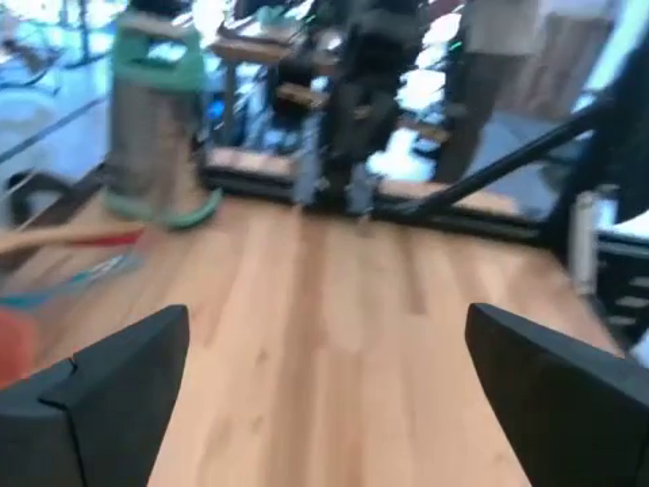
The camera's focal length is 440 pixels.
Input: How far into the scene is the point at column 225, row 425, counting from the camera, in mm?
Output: I'd say 365 millimetres.
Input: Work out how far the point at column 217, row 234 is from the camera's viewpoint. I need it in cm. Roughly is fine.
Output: The point at column 217, row 234 sits about 60 centimetres away.
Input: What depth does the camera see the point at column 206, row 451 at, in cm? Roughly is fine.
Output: About 34 centimetres.
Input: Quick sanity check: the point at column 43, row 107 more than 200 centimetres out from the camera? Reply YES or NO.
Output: YES
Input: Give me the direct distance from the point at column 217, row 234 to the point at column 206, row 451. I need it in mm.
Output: Straight line: 319 millimetres.
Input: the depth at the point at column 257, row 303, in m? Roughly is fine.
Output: Around 0.50 metres.
